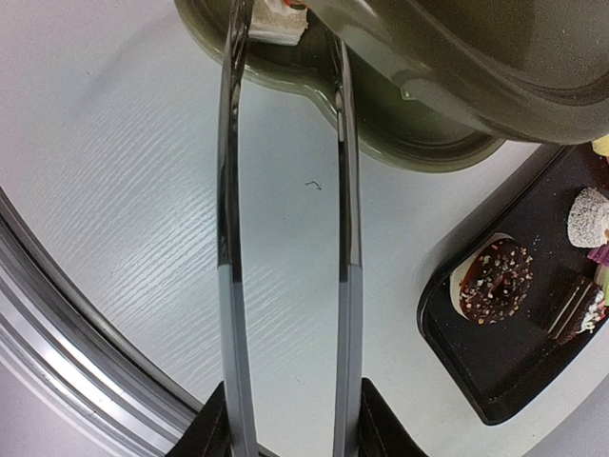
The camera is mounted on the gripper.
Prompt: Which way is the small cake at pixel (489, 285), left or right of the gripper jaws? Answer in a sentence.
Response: The small cake at pixel (489, 285) lies to the gripper's right.

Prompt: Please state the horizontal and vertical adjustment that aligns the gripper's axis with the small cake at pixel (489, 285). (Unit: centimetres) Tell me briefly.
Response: Shift 13 centimeters right and 3 centimeters down.

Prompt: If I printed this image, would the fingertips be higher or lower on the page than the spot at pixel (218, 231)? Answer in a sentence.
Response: In the image, the fingertips appear lower than the spot at pixel (218, 231).

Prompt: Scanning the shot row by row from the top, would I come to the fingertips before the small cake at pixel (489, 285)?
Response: No.

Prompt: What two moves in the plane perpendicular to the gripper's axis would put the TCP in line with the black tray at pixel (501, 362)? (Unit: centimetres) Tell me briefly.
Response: It's 20 centimeters right and 15 centimeters down.

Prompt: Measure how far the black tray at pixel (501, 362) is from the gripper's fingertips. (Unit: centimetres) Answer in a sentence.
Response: The distance from the fingertips to the black tray at pixel (501, 362) is 28 centimeters.

